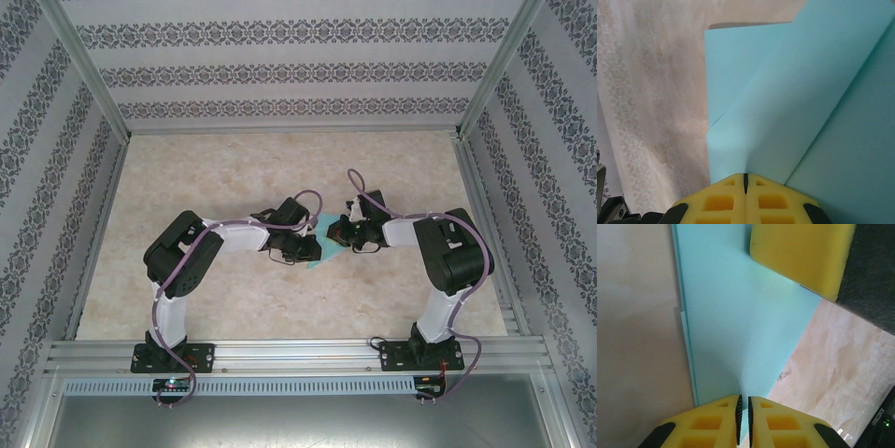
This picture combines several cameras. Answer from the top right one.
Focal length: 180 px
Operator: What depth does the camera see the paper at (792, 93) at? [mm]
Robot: approximately 66 mm
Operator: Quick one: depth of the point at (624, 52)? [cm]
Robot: approximately 22.7 cm
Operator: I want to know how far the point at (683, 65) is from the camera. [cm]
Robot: approximately 12.2 cm
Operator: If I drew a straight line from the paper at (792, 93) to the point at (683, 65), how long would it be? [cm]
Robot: approximately 8.4 cm
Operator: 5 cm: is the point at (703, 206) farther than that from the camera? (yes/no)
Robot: yes
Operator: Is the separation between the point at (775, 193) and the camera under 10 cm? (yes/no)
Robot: yes
